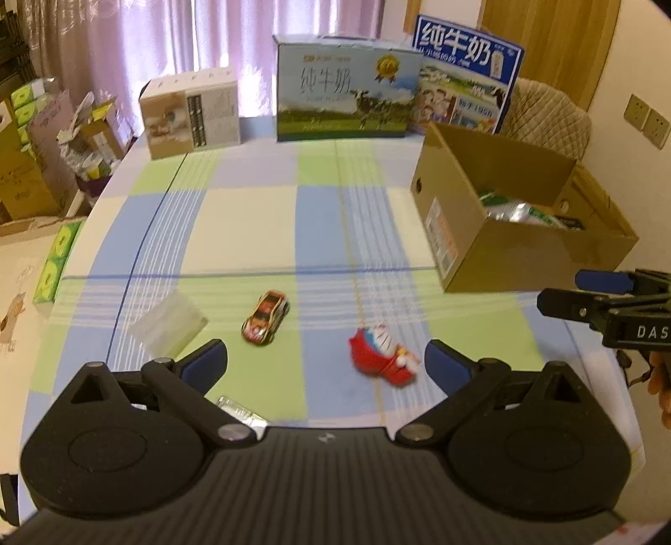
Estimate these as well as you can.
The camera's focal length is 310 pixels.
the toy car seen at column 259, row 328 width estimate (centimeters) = 2.9
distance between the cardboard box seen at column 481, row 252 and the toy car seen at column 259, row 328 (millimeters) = 247
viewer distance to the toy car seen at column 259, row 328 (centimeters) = 30.5
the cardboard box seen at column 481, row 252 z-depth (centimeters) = 31.2
